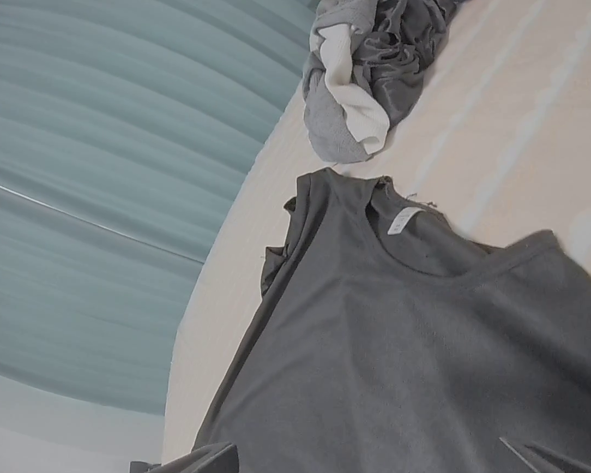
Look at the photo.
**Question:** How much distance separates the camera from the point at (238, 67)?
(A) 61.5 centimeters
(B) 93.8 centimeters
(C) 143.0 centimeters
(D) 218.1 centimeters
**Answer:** C

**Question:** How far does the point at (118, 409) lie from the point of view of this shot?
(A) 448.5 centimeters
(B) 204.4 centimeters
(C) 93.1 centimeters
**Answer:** B

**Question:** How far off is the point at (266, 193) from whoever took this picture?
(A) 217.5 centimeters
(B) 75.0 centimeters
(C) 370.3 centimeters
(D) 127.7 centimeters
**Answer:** B

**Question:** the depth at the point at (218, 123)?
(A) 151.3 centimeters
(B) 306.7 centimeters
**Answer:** A

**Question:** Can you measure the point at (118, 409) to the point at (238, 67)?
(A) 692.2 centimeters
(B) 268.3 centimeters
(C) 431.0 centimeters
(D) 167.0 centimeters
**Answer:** B

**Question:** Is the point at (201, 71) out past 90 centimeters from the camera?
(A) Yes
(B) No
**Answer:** A

